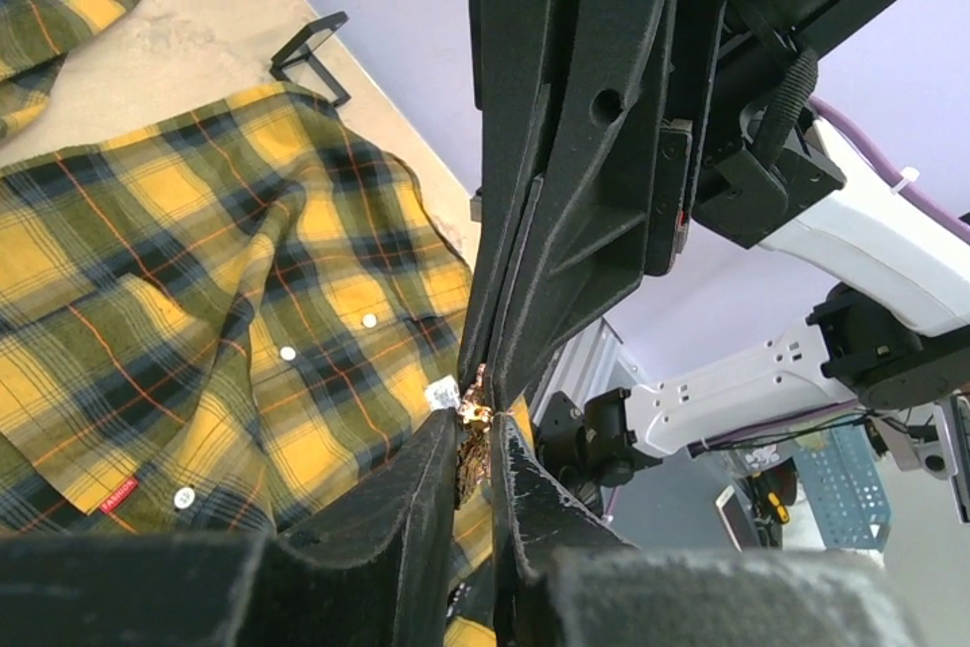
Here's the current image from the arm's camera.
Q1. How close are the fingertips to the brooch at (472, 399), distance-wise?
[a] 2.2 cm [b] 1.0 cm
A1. [b]

